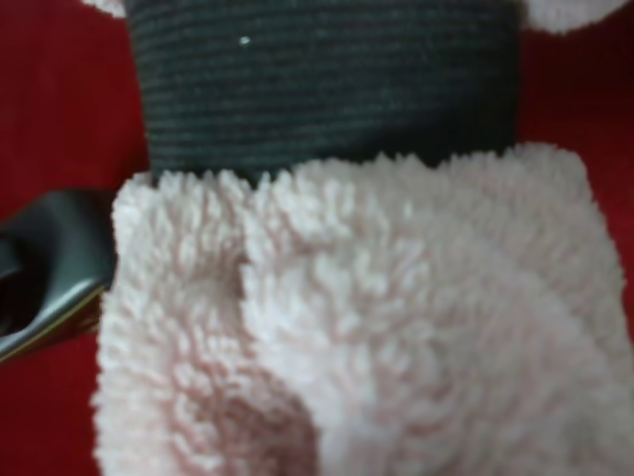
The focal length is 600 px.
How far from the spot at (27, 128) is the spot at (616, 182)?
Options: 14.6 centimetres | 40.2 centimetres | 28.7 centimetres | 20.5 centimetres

28.7 centimetres

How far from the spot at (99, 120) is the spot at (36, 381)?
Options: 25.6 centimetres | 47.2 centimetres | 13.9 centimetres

13.9 centimetres

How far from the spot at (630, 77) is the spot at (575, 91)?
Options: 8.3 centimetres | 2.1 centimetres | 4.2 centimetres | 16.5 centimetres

2.1 centimetres

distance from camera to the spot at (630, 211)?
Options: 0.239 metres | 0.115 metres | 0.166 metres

0.239 metres

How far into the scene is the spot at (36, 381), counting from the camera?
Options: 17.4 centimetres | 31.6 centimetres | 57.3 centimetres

31.6 centimetres

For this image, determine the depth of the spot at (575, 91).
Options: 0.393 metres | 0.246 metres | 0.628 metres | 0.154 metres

0.246 metres

